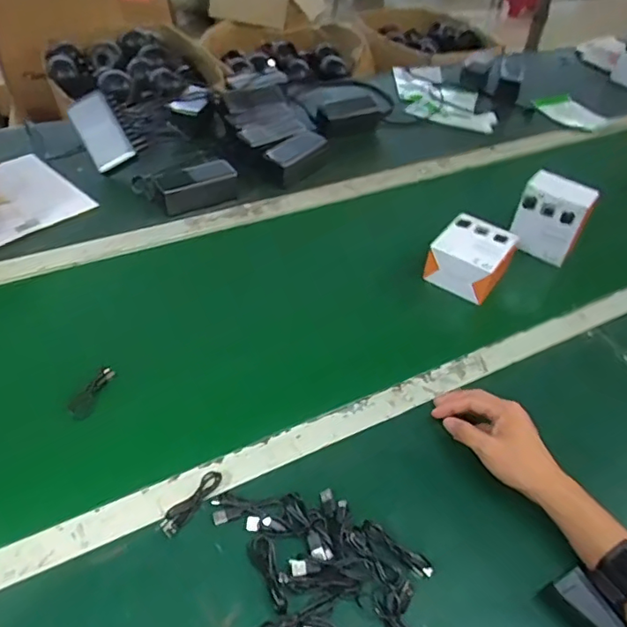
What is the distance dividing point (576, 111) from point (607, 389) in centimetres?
94.3

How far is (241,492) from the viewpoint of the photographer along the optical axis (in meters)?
0.566

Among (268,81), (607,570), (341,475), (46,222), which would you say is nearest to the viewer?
(607,570)

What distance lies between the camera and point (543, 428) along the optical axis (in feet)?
2.207

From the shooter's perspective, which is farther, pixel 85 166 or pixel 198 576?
pixel 85 166

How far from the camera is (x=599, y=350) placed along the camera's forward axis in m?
0.711

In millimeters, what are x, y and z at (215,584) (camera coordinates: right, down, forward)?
(-90, 249, 501)

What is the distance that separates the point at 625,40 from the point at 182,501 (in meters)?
1.598

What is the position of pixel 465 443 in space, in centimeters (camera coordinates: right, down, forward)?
(16.3, 14.0, 58.6)

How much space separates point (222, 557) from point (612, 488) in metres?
0.451

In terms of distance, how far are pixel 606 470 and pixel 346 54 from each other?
89.01 inches

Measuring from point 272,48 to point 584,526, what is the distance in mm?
2164

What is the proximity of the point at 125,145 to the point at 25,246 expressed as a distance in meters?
0.245

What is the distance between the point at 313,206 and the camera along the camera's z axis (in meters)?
0.959

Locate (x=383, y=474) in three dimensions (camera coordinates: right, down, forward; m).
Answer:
(0.076, 0.175, 0.590)

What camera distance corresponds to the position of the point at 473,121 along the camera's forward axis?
1.220 m

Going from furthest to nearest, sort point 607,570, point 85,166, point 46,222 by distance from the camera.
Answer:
point 85,166 → point 46,222 → point 607,570

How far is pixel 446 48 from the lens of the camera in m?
2.595

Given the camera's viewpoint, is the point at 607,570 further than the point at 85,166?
No

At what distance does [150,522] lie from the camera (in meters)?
0.536

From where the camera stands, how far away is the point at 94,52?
1.997m

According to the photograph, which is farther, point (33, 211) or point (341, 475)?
point (33, 211)

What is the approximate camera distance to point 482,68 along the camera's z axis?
1.369m
